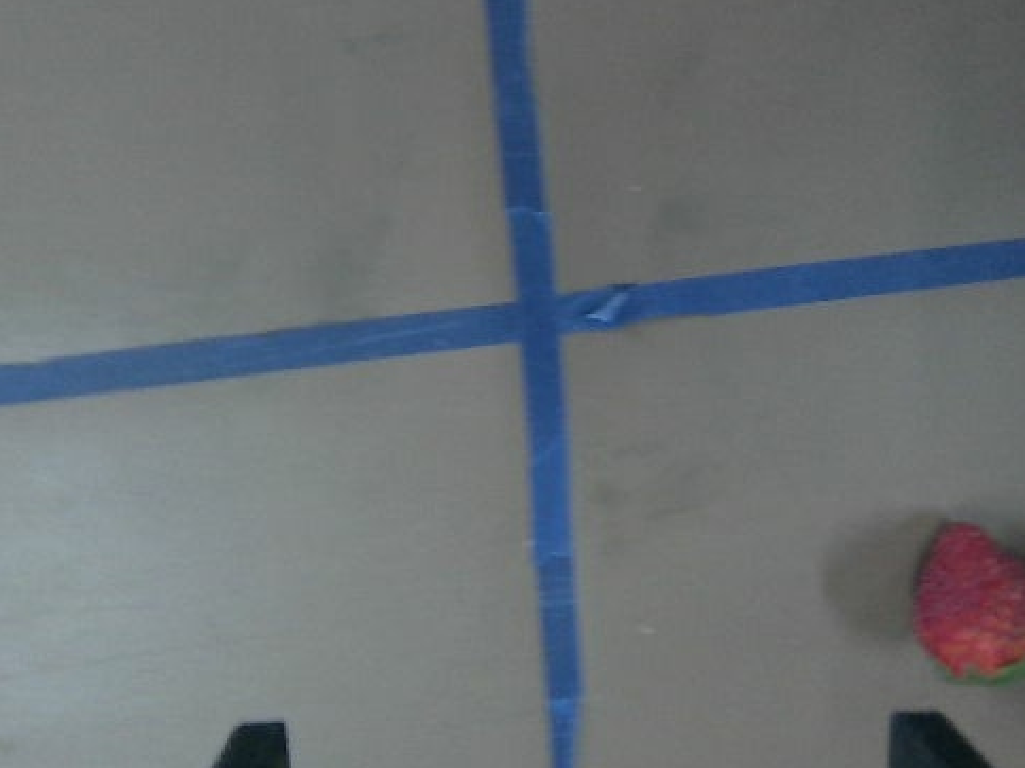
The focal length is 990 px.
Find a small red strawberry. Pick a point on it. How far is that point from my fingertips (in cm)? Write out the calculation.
Where the fingertips would meet: pixel (582, 740), depth ≈ 16.0 cm
Small red strawberry: pixel (983, 609), depth ≈ 24.0 cm
Forward = object depth − fingertip depth = 24.0 − 16.0 = 8.0 cm
Right of the fingertips ≈ 10.4 cm
Down from the fingertips ≈ -0.3 cm
Straight-line distance = √(forward² + right² + down²) = √(8.0² + 10.4² + (-0.3)²) = 13.1 cm
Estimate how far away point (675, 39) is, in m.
0.234
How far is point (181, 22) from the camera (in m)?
0.223
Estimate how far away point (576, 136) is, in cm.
23.6
